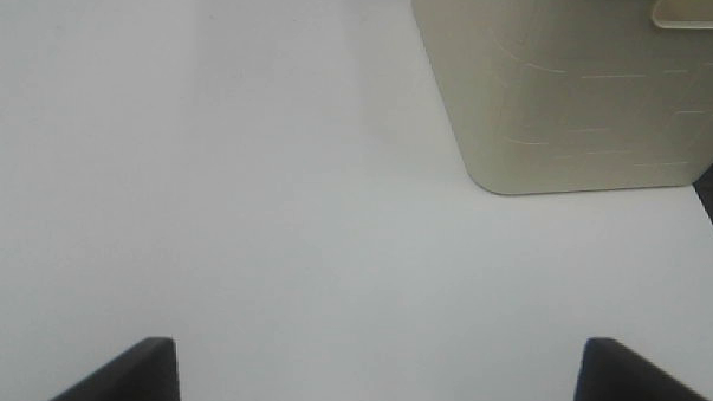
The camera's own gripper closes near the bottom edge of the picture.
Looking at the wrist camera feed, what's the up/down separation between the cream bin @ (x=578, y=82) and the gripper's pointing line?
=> up 0.9 inches
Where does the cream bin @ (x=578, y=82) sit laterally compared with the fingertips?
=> right 5.3 inches
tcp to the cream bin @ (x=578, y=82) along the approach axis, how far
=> about 11.4 inches
